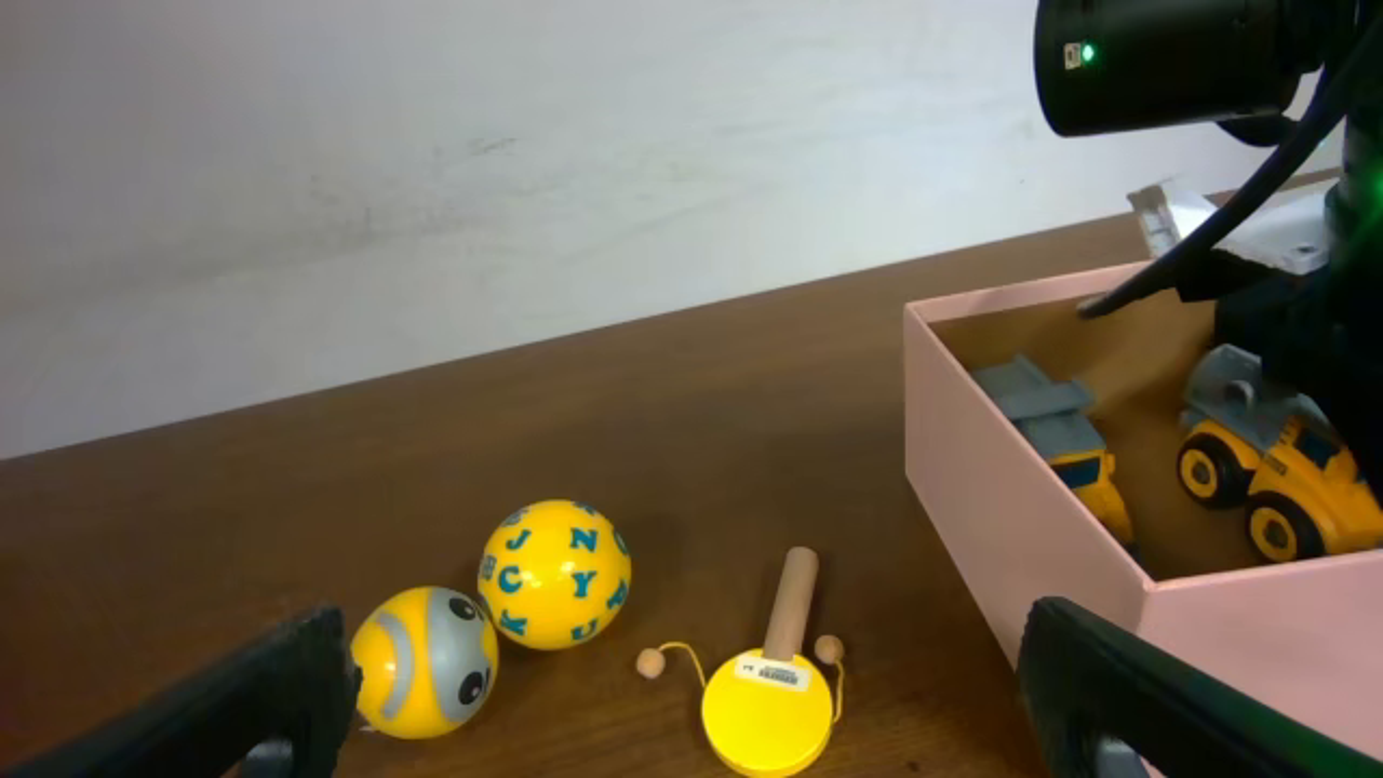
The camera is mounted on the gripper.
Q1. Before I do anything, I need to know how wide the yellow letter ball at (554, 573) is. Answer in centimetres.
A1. Maybe 6.1 centimetres.

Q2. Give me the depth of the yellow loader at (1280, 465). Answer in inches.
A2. Maybe 10.3 inches.

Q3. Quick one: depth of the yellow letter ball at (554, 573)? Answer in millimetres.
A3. Estimated at 280 millimetres.

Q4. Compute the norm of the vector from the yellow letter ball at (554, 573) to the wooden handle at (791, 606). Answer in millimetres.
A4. Straight line: 101 millimetres.

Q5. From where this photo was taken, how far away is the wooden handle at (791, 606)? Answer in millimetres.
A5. Around 299 millimetres.

